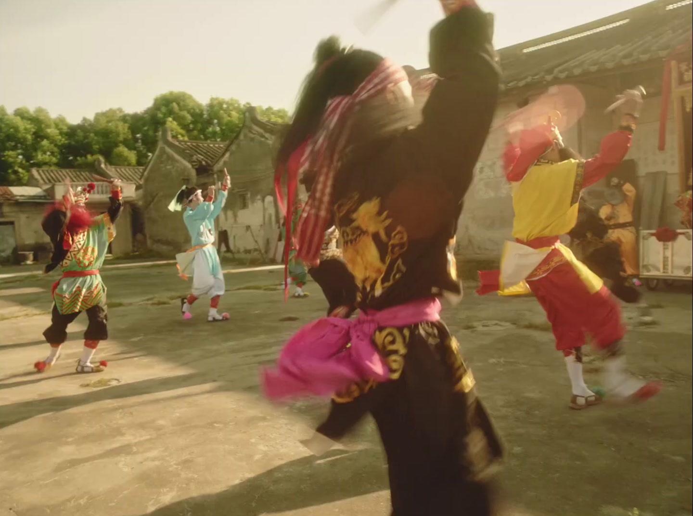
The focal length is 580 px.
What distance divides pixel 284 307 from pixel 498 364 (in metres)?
4.51

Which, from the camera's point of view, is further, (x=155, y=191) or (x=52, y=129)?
(x=52, y=129)

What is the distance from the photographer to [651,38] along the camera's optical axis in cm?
845

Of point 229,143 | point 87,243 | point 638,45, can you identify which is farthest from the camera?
point 229,143

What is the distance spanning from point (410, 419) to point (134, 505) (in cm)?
201

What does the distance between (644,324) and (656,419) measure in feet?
9.91

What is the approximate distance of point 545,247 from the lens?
3508 millimetres

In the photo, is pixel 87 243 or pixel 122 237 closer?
pixel 87 243

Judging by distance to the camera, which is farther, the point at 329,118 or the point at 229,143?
the point at 229,143

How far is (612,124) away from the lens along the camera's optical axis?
32.1 ft

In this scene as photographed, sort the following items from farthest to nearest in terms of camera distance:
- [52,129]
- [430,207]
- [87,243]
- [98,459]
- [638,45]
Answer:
[52,129] → [638,45] → [87,243] → [98,459] → [430,207]

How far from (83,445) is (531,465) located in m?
2.68

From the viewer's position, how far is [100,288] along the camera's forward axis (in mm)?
5379

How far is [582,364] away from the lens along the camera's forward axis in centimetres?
446

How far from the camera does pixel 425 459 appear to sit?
4.79 feet

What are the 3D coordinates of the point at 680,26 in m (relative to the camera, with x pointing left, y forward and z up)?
(-4.73, 8.27, 3.28)

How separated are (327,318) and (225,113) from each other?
30640mm

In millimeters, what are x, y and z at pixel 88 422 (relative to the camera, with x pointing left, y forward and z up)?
(1796, 4059, -1147)

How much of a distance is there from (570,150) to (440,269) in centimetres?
239

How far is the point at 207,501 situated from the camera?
285cm

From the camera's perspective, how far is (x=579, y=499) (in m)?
2.66

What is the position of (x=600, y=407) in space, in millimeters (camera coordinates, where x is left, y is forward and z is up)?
(-1651, 3795, -975)

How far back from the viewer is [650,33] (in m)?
8.92
